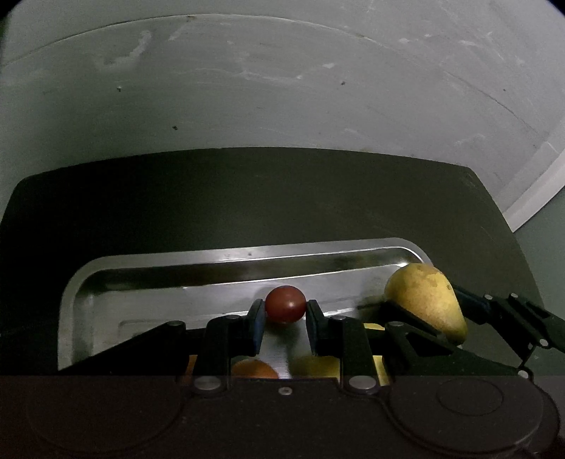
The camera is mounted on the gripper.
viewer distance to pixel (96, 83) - 148 mm
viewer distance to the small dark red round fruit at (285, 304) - 145 mm
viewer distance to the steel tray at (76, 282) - 130 mm
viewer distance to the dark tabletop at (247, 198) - 210 mm
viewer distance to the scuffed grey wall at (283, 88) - 207 mm
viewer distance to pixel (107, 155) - 207 mm
